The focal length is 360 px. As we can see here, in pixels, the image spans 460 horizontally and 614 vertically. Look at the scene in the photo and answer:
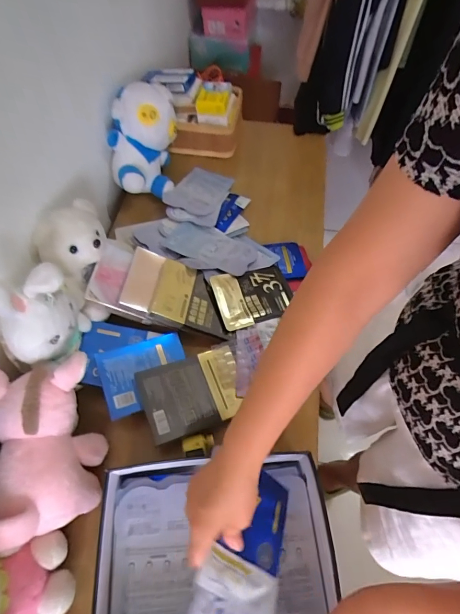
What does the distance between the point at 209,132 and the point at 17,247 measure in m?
0.588

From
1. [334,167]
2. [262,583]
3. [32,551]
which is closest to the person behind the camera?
[262,583]

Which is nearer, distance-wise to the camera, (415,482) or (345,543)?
(415,482)

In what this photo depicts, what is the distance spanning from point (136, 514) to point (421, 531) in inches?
14.96

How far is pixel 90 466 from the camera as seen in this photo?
0.554 m

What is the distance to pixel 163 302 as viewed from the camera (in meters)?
0.656

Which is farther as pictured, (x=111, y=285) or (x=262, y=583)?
(x=111, y=285)

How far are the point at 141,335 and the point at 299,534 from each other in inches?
16.63

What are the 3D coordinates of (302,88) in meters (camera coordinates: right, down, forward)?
(0.219, -0.654, 1.070)

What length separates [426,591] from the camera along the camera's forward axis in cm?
32.0

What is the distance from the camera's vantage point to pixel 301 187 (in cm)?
95.9

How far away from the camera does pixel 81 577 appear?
518 millimetres

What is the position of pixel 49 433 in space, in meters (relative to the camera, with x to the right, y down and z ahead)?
(-0.260, 0.182, 0.513)

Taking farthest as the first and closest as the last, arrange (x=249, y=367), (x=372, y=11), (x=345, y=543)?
(x=345, y=543) > (x=372, y=11) > (x=249, y=367)

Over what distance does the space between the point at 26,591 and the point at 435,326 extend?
1.950 ft

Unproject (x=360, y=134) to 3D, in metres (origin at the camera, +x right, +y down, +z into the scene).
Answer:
(0.407, -0.536, 1.109)

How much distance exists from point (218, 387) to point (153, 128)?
2.034 feet

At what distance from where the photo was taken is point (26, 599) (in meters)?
0.454

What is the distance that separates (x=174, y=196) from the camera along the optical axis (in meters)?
0.867

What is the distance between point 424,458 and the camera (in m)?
0.380

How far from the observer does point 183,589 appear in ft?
1.541

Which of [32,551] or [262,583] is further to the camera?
[32,551]

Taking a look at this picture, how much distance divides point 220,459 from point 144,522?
0.734 ft
